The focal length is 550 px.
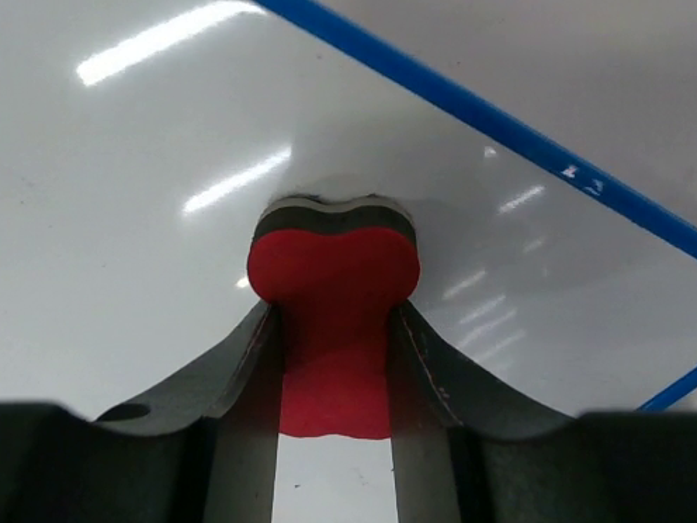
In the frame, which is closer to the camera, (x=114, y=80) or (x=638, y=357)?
(x=114, y=80)

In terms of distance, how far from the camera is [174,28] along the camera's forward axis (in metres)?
0.115

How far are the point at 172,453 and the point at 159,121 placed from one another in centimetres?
10.1

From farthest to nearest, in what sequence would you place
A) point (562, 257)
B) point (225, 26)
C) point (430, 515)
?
1. point (562, 257)
2. point (225, 26)
3. point (430, 515)

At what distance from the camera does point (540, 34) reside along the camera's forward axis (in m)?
0.201

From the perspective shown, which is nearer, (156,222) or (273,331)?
(273,331)

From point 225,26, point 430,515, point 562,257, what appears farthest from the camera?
point 562,257

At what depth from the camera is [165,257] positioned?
15.9 cm

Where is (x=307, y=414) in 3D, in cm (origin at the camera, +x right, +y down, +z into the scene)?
(-1.2, 4.2, 15.4)

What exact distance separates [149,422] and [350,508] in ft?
0.621

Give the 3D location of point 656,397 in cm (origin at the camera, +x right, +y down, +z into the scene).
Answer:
(9.4, 4.1, 16.9)

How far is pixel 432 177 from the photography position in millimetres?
135

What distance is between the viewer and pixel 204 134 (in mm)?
131

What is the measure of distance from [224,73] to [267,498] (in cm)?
9.0

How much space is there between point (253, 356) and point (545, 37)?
0.168 meters

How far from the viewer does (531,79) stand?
0.206 meters

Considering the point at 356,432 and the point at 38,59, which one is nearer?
the point at 38,59

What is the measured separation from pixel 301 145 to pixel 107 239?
6.6 cm

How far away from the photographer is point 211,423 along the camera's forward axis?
0.064 m

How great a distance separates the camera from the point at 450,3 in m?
0.218

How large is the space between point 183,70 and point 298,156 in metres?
0.033

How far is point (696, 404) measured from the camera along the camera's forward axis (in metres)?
0.184

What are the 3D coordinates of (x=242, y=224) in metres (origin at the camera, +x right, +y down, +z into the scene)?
(-0.029, -0.010, 0.150)
